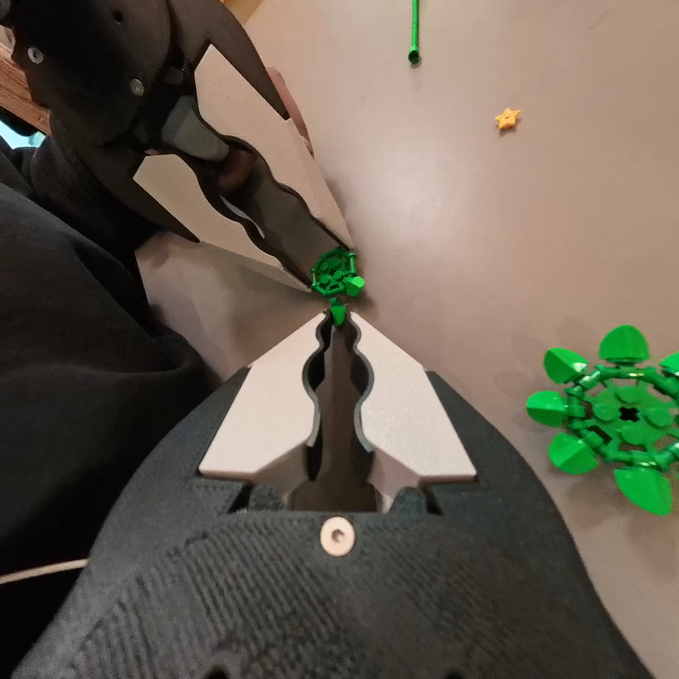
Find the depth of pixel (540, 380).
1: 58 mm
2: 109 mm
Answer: 2
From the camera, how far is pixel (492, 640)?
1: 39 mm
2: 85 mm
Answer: 1
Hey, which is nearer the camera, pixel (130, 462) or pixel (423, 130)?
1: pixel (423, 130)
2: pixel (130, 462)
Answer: 2
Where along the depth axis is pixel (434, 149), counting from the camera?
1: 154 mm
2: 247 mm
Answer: 1
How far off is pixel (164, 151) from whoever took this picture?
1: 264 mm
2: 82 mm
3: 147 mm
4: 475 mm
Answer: 3
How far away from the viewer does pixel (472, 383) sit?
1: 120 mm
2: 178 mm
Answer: 1
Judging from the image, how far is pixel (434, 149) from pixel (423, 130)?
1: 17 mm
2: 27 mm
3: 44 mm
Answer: 1
